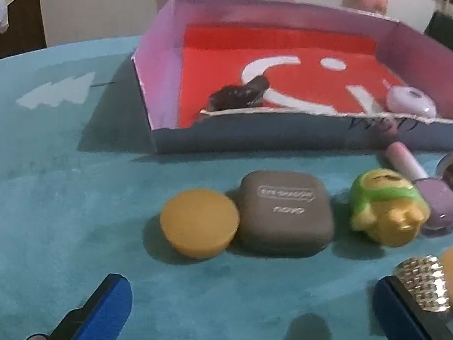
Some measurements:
Would the left-right distance between the studded silver cylinder at (x=424, y=290) and the orange disc start shrinking if the studded silver cylinder at (x=424, y=290) rolled toward the left of the picture?
1) yes
2) no
1)
If the robot turns its camera a little to the left, does the pink box at (x=303, y=134) move toward the middle of the view?
1) yes
2) no
2)
To carry something from the dark bottle at (x=241, y=97) over to the green-and-yellow toy, which direction in the camera image does the arm travel, left or right?
1) left
2) right
2)
Scanning the image column by column from right to left, which do you reach first, the orange disc or the green-and-yellow toy?
1) the green-and-yellow toy
2) the orange disc
1)
If this photo were rotated 180 degrees, which would then sit nearer the top edge, the green-and-yellow toy or the dark bottle at (x=241, y=97)?
1) the green-and-yellow toy
2) the dark bottle
1)
